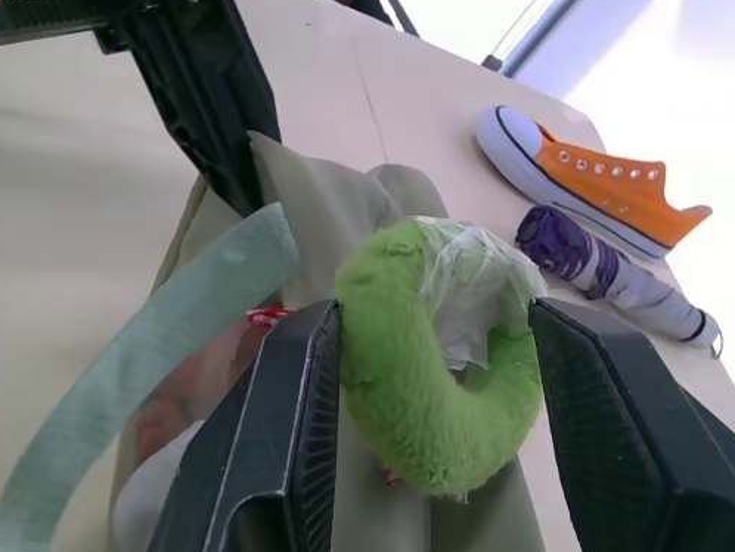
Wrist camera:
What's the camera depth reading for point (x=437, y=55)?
Maybe 660 mm.
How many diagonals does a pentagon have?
five diagonals
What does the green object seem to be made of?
soft, fuzzy plush fabric
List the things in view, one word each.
shoe, umbrella, plush, gripper, bag, strap, table
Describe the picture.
A black gripper is around a fuzzy green curved object with clear plastic on it, above a grayish bag, with an orange sneaker and a folded purple and white umbrella on the pale surface nearby.
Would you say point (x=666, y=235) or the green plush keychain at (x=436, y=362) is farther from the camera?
That would be point (x=666, y=235).
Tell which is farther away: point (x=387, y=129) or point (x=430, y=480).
Point (x=387, y=129) is more distant.
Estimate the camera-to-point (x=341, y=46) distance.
Looks like 561 mm.
